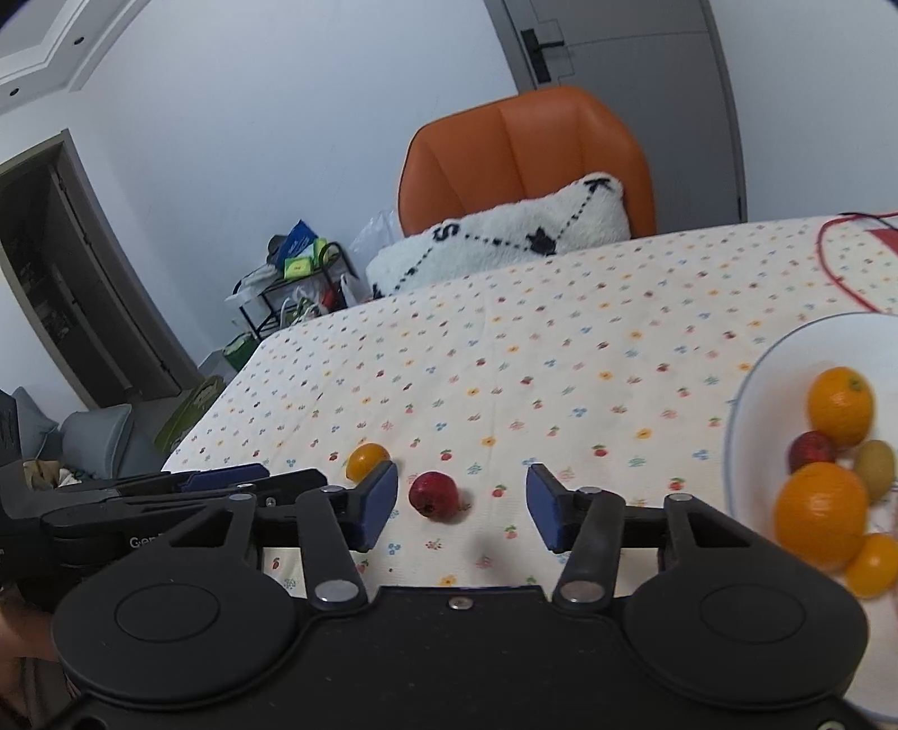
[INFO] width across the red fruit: 1.1 inches
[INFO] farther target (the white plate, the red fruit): the red fruit
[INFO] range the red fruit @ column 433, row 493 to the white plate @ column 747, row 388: 6.1 inches
